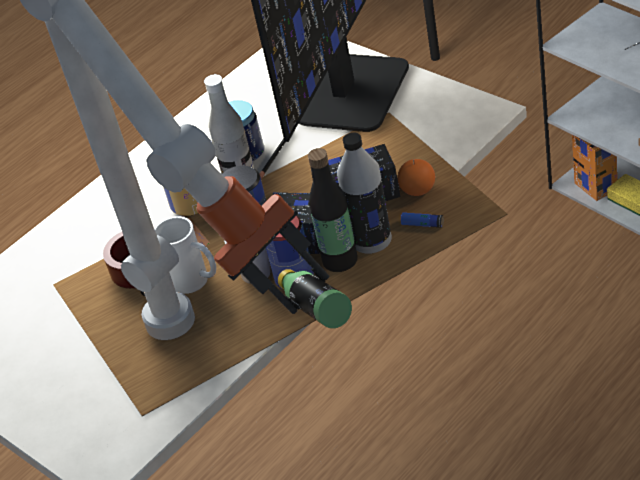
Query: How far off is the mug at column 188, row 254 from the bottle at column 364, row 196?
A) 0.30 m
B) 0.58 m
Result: A
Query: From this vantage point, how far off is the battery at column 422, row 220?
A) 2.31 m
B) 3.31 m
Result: A
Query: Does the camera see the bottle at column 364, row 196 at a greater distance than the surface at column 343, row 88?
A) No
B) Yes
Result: A
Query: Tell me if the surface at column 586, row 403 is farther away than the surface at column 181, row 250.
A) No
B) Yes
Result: B
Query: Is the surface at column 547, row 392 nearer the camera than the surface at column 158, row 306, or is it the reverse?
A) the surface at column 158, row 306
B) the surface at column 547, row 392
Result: A
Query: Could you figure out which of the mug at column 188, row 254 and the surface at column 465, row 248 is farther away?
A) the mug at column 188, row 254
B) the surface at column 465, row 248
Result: B
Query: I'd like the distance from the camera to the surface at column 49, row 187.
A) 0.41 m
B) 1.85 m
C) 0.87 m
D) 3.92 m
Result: D
